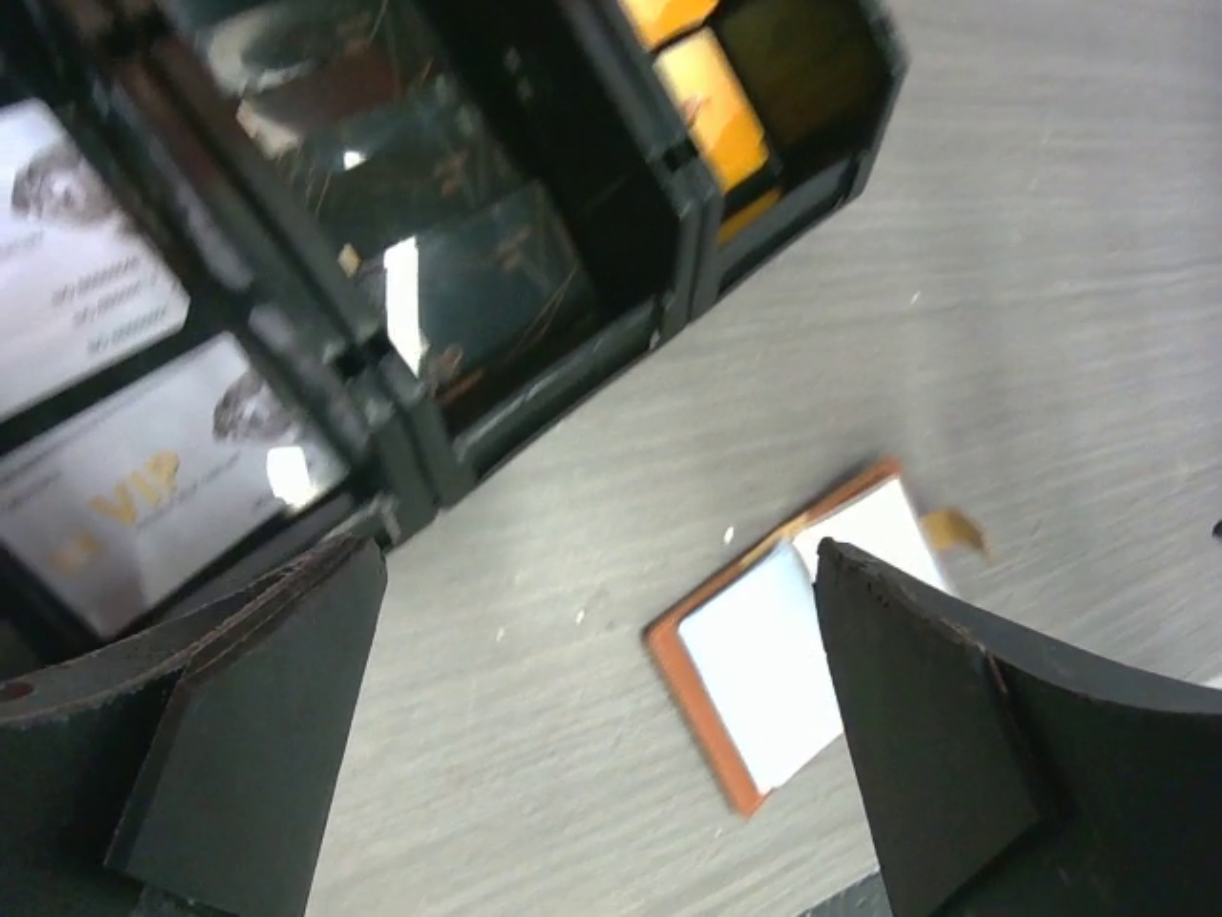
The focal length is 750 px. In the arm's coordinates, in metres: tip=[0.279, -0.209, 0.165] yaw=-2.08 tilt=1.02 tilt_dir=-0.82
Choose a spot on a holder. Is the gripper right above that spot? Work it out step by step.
Holder: pixel (764, 660)
Spot straight below the gripper: (421, 535)
Gap right in the picture ≈ 0.153 m
Gap up in the picture ≈ -0.057 m
Picture right, in the arm's axes = (cos(yaw), sin(yaw)) = (cos(-2.08), sin(-2.08)) = (-0.487, -0.873)
Picture up, in the arm's axes = (-sin(yaw), cos(yaw)) = (0.873, -0.487)
Move = gap right * picture right + gap up * picture up = 0.153 * (-0.487, -0.873) + (-0.057) * (0.873, -0.487) = (-0.124, -0.106) m
New position = tip + move = (0.279, -0.209) + (-0.124, -0.106) = (0.155, -0.315) m
Length of the move = sqrt((-0.124)^2 + (-0.106)^2) = 0.163 m
Lined up (within 0.02 m)? 0.163 >= 0.02, so no
